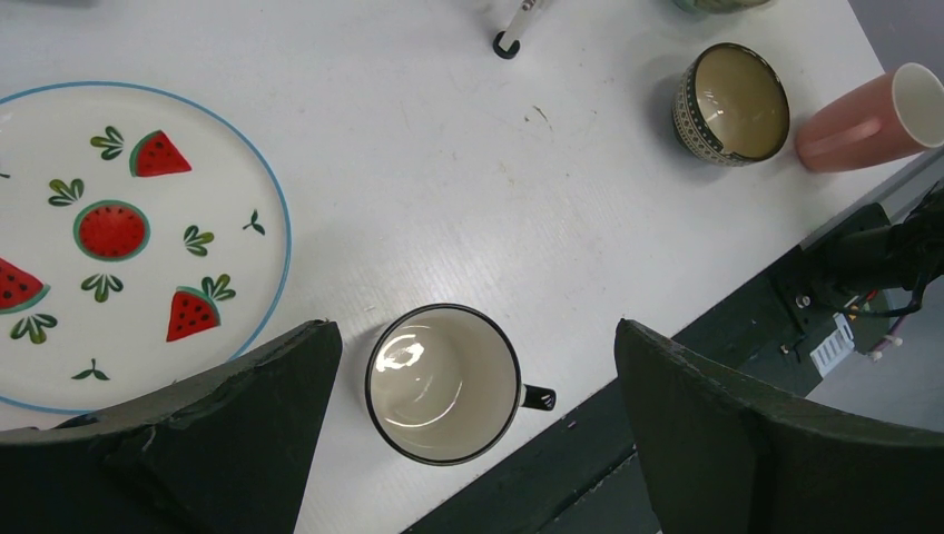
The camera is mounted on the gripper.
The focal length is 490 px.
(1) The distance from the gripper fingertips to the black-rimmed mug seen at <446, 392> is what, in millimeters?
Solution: 205 millimeters.
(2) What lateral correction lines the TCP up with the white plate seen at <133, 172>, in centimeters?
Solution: Left by 22.5 centimeters.
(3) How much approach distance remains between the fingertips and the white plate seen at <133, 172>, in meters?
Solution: 0.167 meters.
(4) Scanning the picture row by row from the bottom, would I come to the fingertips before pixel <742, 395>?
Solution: No.
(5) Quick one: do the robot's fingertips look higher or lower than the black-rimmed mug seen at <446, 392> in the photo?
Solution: Higher.
